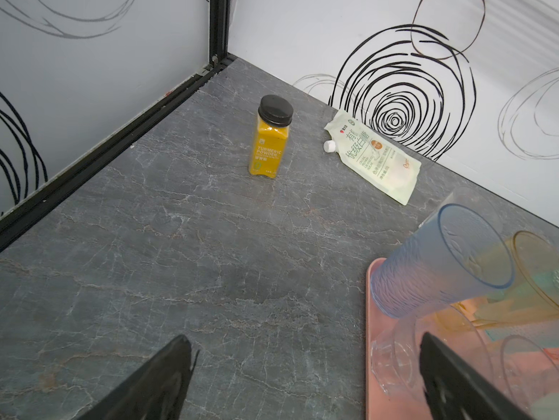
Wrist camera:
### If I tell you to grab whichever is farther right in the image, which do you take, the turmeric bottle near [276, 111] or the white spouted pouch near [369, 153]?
the white spouted pouch

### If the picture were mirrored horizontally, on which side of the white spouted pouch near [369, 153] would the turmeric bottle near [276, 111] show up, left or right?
right

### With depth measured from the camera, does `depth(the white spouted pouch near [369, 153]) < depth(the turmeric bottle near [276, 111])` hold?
no

